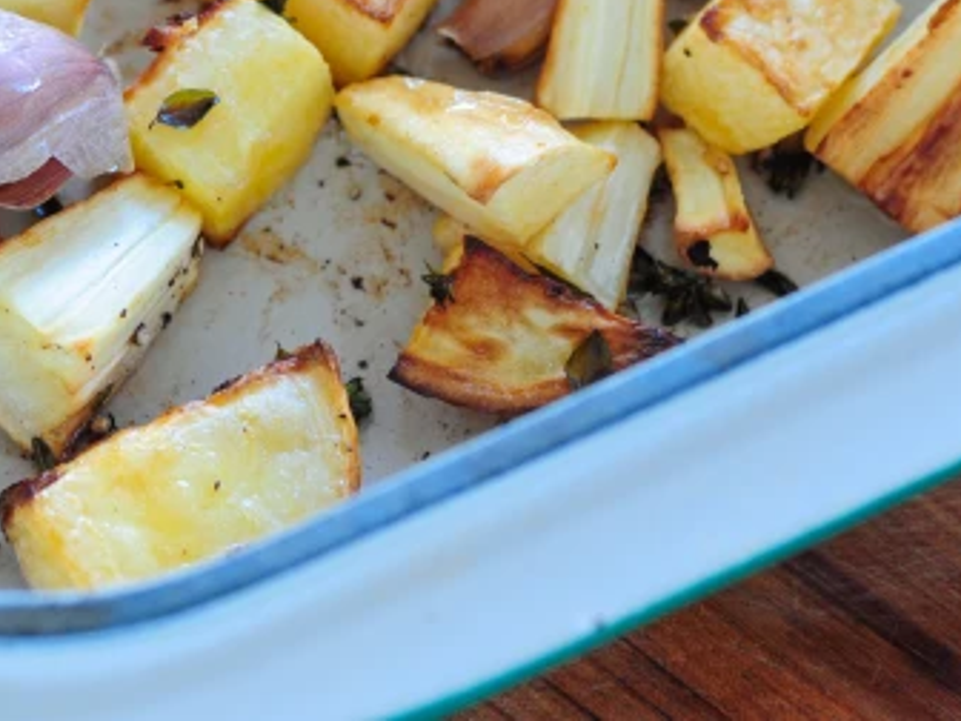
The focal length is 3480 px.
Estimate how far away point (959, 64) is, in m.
0.370
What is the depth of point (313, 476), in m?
0.348
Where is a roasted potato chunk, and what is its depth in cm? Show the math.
Pixel: (181, 459)
Endpoints: (32, 585), (341, 379)
Size in pixels = sqrt((341 - 32)^2 + (585 - 379)^2) = 371 px
Actual size ≈ 3.7 cm
Distance from the camera = focal length * actual size / size in pixels = 3480 * 3.7 / 371 = 34.7 cm
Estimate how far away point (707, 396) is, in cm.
30.9
